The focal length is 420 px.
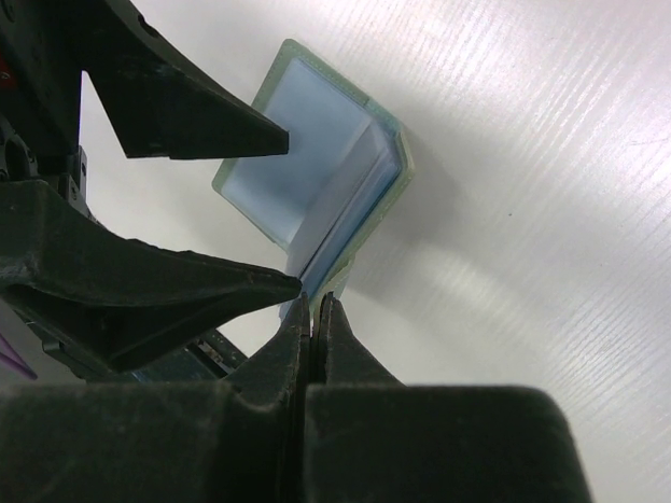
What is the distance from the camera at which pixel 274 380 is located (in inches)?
3.11

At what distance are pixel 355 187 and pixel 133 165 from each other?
0.21 m

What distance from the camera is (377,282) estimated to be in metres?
0.24

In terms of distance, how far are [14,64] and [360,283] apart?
18.1 centimetres

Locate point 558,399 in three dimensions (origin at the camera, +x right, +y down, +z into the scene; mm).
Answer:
(113, 75, 211)

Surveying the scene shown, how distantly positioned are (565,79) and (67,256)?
0.20 metres

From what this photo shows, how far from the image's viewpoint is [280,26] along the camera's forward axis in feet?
0.77

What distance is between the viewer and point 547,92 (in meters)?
0.19

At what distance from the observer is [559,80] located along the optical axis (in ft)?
0.60

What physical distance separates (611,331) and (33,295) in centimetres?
22.3

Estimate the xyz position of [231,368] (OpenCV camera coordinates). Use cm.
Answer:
(-7.6, 8.6, 31.0)

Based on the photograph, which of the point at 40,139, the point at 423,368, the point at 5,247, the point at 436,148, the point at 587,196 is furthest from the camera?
the point at 423,368

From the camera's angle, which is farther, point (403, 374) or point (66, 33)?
point (403, 374)

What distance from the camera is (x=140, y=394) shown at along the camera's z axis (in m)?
0.03

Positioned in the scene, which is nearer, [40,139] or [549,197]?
[40,139]

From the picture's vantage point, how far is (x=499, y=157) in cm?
20.0

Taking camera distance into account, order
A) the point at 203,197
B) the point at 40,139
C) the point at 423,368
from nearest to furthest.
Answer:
1. the point at 40,139
2. the point at 423,368
3. the point at 203,197

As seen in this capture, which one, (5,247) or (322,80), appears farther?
(322,80)

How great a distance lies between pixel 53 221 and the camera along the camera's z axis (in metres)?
0.09

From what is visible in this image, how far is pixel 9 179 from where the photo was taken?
0.412 ft

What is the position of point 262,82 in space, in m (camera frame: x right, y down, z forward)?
(-0.043, -0.099, 0.247)

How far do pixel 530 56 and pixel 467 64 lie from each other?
2.7 centimetres

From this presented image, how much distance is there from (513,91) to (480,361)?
136mm
